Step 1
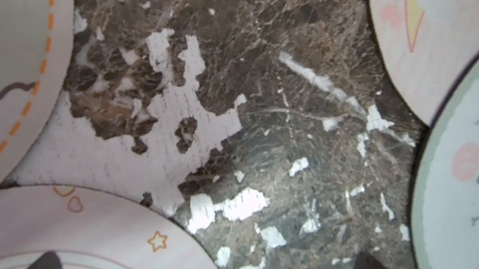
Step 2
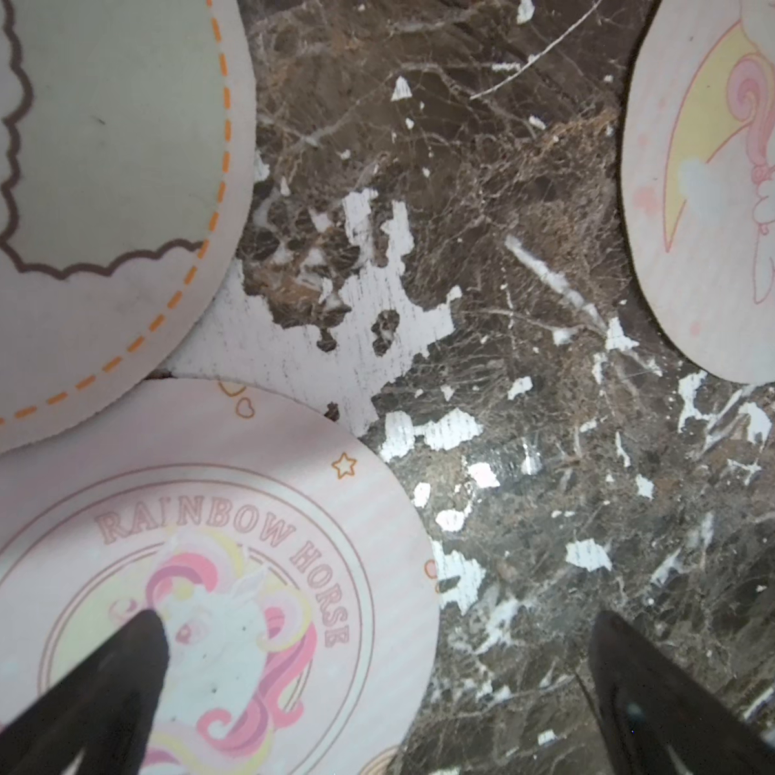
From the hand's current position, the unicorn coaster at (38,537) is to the left.
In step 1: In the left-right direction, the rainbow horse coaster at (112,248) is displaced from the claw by 4.0 centimetres to the left.
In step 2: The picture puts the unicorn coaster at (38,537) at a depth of 12.5 centimetres.
